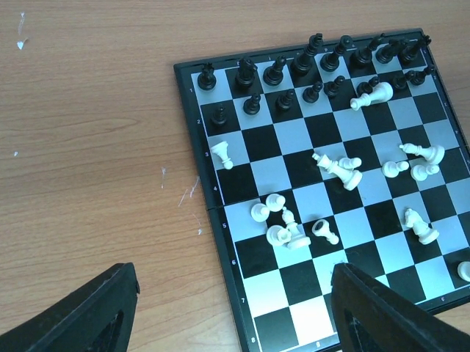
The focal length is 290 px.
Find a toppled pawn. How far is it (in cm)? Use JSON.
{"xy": [311, 95], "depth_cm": 27.5}
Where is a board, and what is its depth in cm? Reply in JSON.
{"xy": [277, 285], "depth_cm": 24.4}
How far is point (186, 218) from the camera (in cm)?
26.1
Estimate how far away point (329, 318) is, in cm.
24.4
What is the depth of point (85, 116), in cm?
26.6
